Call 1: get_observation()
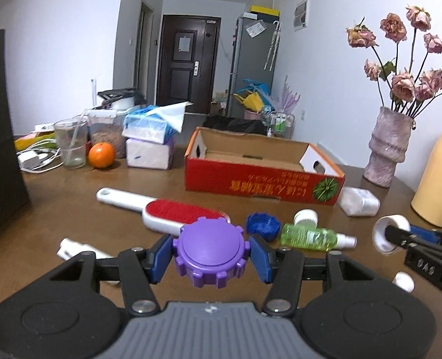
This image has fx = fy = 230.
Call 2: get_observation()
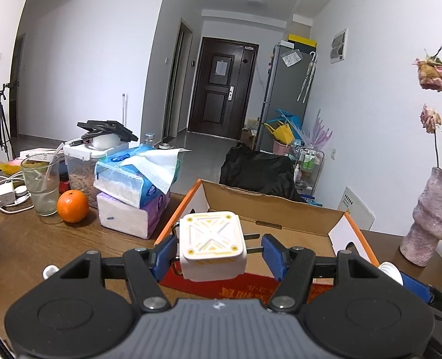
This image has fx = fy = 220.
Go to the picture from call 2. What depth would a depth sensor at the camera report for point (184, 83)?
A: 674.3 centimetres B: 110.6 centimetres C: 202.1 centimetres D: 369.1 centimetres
D
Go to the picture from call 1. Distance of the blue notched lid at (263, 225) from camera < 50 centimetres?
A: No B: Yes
B
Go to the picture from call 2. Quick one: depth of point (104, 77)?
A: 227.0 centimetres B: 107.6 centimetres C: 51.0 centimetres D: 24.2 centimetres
A
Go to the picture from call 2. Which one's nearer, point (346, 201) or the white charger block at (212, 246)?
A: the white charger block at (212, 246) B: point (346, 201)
A
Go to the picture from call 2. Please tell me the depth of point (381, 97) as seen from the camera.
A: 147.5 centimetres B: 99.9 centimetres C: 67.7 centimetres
B
